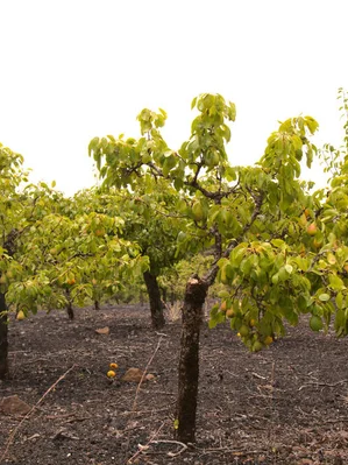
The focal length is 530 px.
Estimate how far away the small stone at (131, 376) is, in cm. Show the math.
Endpoints: (122, 375), (141, 375)
Actual size ≈ 29.2 cm
Size in the image = 141 - 122 = 19 px
Distance from the camera = focal length * actual size / size in the image = 530 * 29.2 / 19 = 814.5 cm
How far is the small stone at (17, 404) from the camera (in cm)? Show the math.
Endpoints: (0, 406), (30, 406)
Actual size ≈ 36.4 cm
Size in the image = 30 - 0 = 30 px
Distance from the camera = focal length * actual size / size in the image = 530 * 36.4 / 30 = 643.1 cm
